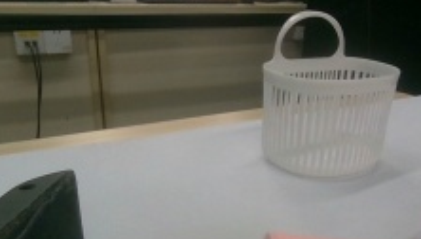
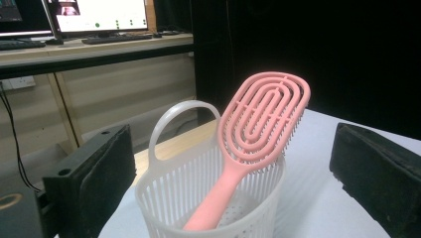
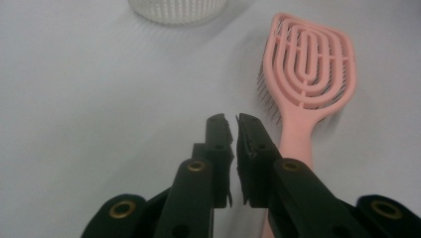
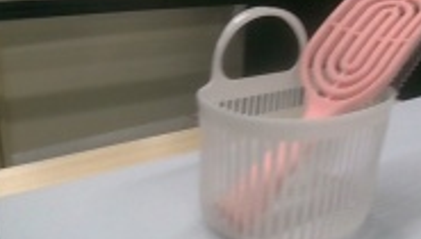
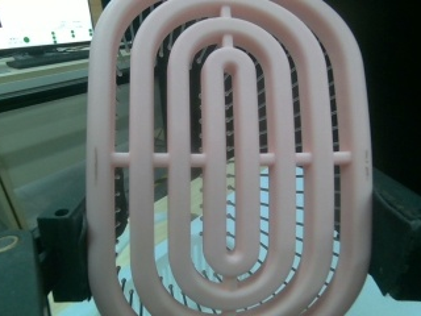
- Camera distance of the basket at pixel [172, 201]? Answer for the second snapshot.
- 8.3 inches
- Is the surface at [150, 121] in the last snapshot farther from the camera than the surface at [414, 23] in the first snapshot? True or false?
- false
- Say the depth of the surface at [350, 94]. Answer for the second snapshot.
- 34.9 inches
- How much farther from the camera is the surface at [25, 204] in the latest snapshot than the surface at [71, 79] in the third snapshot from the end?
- 46.2 inches
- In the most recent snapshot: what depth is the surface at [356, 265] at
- 2.7 inches
